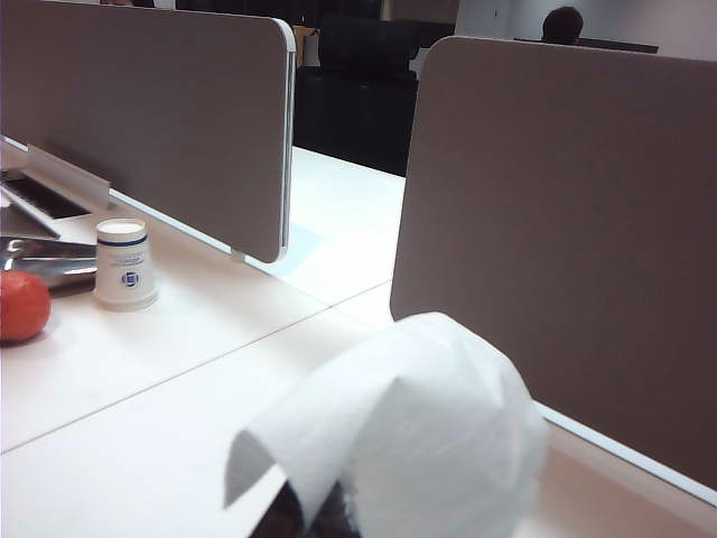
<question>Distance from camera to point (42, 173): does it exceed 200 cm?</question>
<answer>no</answer>
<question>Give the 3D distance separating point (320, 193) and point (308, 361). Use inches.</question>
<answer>around 26.3 in</answer>
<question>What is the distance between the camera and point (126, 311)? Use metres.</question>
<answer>around 0.617 m</answer>
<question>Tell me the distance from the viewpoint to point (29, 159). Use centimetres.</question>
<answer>around 108.8 cm</answer>
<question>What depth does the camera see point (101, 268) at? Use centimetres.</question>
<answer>around 60.4 cm</answer>
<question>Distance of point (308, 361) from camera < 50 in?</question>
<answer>yes</answer>
